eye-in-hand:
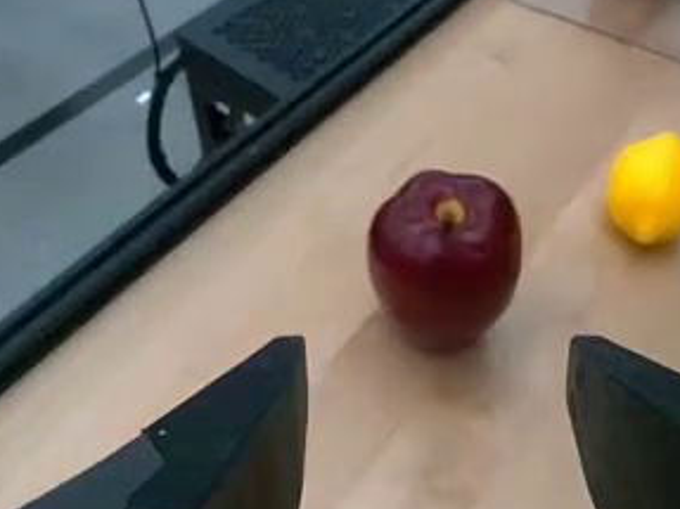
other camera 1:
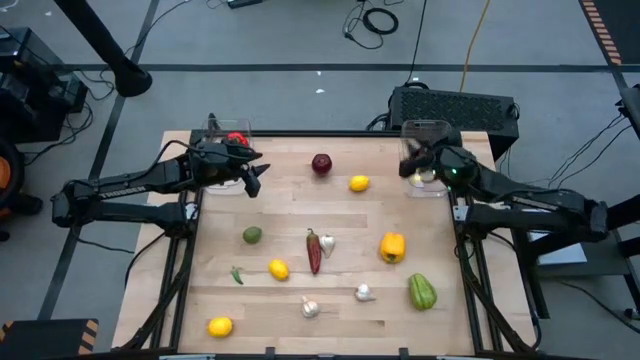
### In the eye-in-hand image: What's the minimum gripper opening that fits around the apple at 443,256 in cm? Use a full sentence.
Measured across, the apple at 443,256 comes to 6.6 centimetres.

